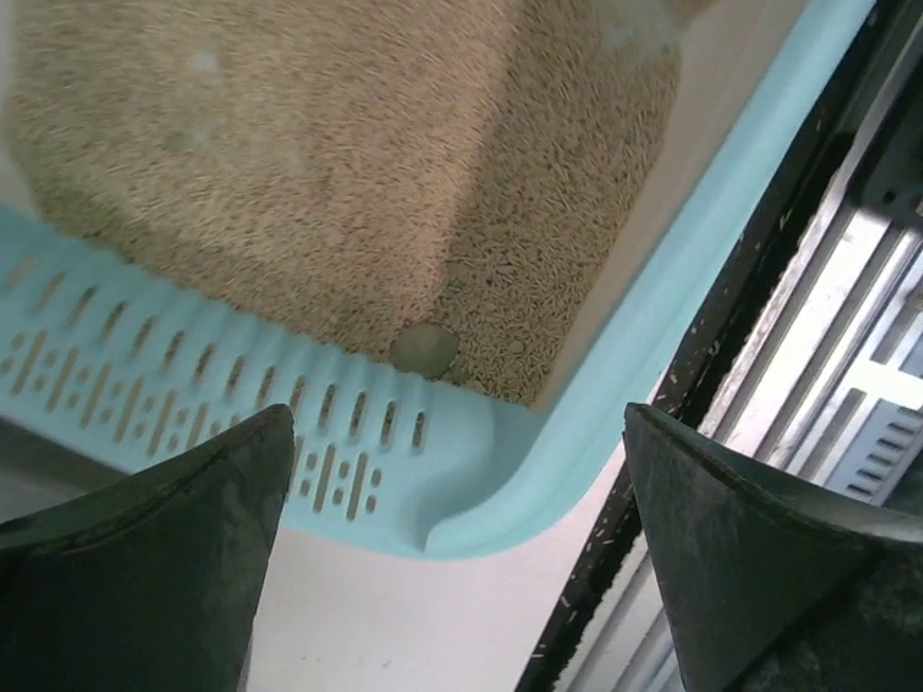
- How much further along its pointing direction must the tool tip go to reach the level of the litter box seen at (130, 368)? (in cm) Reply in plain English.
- Depth-wise, along the approach, the litter box lies in front of the fingers by 5.8 centimetres.
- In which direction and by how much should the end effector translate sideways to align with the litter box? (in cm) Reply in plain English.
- Compared with the fingertips, the litter box sits off to the side by 13.4 centimetres to the left.
